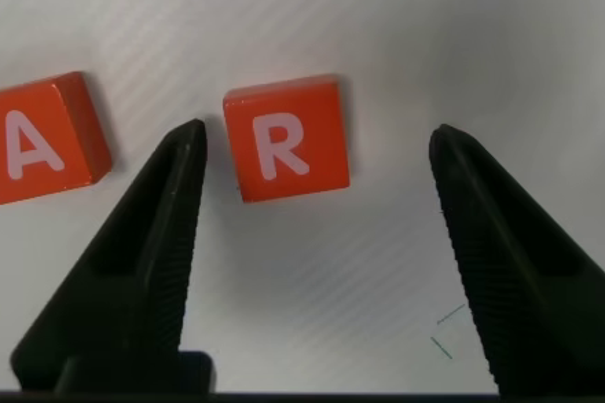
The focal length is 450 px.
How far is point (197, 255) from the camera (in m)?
0.143
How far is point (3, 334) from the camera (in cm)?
15.1
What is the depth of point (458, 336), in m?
0.153
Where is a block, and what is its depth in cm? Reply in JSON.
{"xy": [29, 127], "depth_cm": 11.4}
